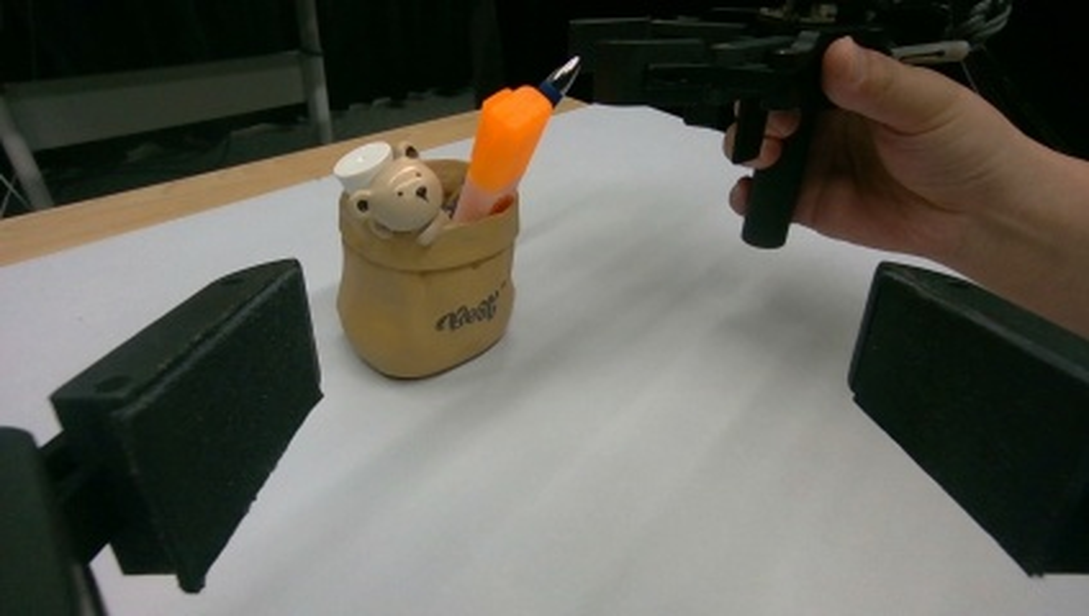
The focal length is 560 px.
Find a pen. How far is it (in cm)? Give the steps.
Pixel: (514, 109)
Endpoints: (481, 120), (533, 148)
Apparent span = √((533 − 481)² + (148 − 120)²) = 59 px
Physical span ≈ 2.1 cm
Depth = focal length × physical span ÷ apparent span = 560 × 2.1 ÷ 59 = 19.9 cm
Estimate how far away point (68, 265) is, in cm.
30.3
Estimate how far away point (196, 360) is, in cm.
6.2
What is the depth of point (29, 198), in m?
1.307
